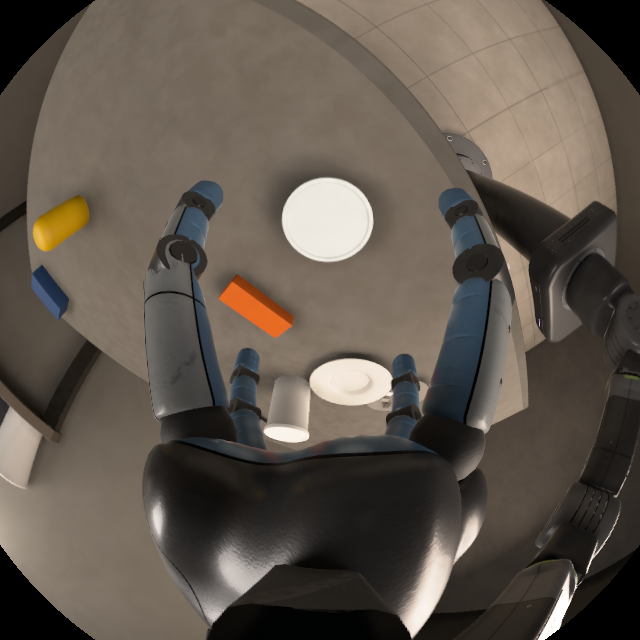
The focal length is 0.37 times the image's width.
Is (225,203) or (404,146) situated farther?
(225,203)

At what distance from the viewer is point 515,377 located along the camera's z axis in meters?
0.567

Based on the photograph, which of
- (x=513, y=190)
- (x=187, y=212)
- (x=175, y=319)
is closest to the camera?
(x=175, y=319)

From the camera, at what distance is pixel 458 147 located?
2.357 ft

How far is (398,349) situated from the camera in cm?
48.2

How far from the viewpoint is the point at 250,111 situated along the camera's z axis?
0.202 metres

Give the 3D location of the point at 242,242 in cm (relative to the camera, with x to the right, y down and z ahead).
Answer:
(-11.8, -11.8, 33.3)

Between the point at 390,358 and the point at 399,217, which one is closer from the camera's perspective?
the point at 399,217

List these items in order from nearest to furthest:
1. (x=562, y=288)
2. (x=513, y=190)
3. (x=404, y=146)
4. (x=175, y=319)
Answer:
(x=175, y=319) < (x=404, y=146) < (x=562, y=288) < (x=513, y=190)

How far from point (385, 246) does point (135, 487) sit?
1.508 m

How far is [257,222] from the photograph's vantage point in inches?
12.25

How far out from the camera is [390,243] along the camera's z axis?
1.064 ft

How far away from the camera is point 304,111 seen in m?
0.205

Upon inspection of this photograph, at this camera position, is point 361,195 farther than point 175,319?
Yes

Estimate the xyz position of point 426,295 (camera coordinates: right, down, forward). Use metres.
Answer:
(0.187, -0.043, 0.383)

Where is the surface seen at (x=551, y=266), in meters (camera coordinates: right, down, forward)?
(0.426, -0.098, 0.276)

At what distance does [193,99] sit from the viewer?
179 millimetres

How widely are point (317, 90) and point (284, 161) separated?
4.14 inches

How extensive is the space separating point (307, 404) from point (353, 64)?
631 mm

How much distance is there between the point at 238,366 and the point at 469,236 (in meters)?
0.158

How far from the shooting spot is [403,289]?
37.8 centimetres

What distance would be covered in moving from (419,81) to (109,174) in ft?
3.751

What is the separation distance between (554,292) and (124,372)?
71.28 inches
